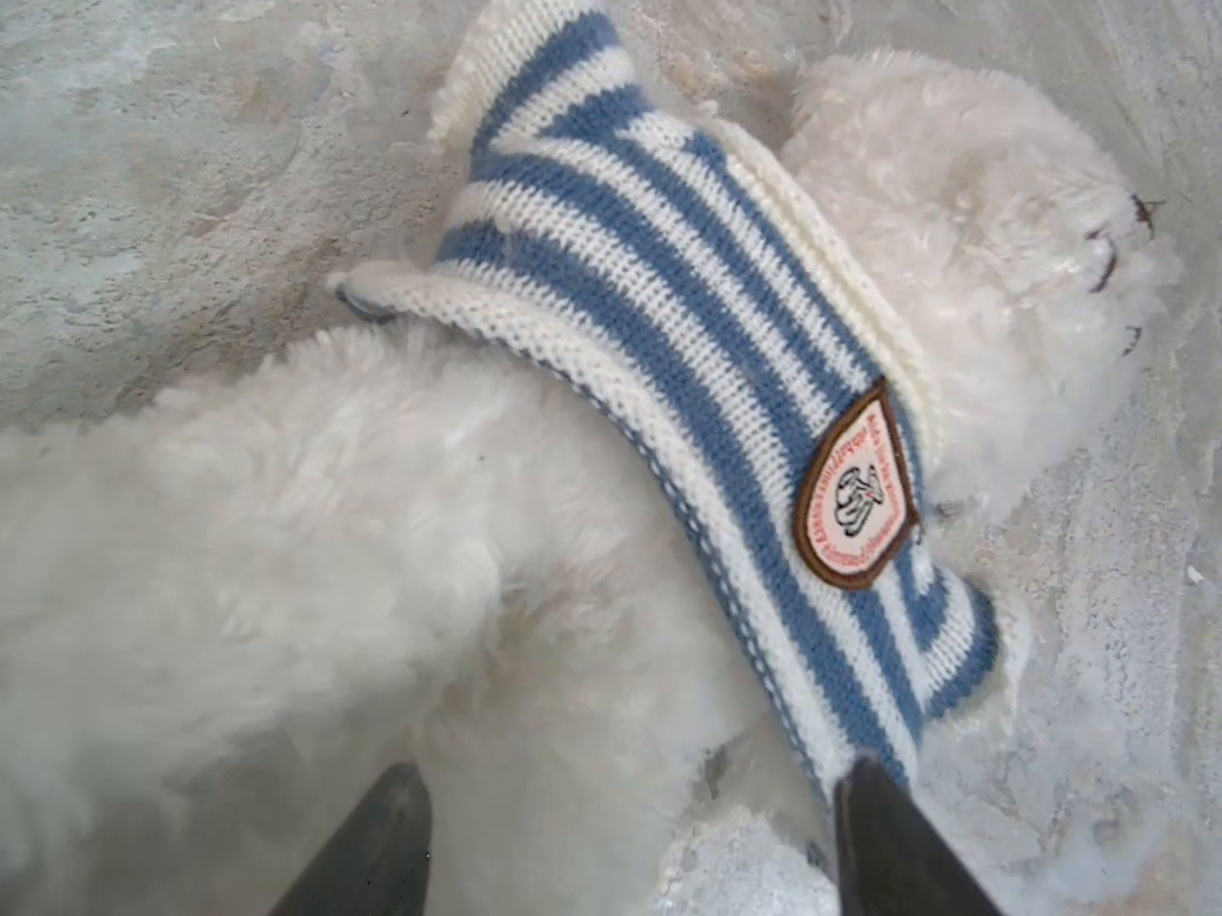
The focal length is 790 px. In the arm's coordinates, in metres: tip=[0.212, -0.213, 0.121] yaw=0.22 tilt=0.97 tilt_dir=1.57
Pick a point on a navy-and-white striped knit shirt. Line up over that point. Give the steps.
Navy-and-white striped knit shirt: pixel (641, 253)
Spot straight below the gripper: (474, 795)
Gap right in the picture ≈ 0.008 m
Gap up in the picture ≈ 0.082 m
Picture right, in the arm's axes = (cos(yaw), sin(yaw)) = (cos(0.22), sin(0.22)) = (0.976, 0.218)
Picture up, in the arm's axes = (-sin(yaw), cos(yaw)) = (-0.218, 0.976)
Move = gap right × picture right + gap up × picture up = 0.008 × (0.976, 0.218) + 0.082 × (-0.218, 0.976) = (-0.010, 0.082) m
Target = tip + move = (0.212, -0.213) + (-0.010, 0.082) = (0.202, -0.131) m
Distance to move = √((-0.010)² + 0.082²) = 0.083 m
Lined up before the move (within 0.02 m)? 0.083 ≥ 0.02, so no
